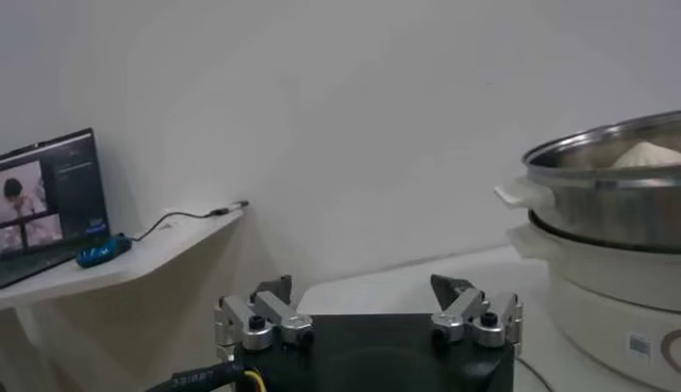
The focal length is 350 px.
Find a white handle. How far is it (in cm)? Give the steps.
Location: (524, 194)
Endpoints: (494, 190), (553, 195)
Span in the image = sqrt((553 - 494)**2 + (195 - 190)**2) = 59 px
True span ~ 6.7 cm
Distance from the camera = focal length * true span / span in the image = 350 * 6.7 / 59 = 39.7 cm
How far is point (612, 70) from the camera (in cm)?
62.0
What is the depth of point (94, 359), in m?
0.912
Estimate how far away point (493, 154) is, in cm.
68.1
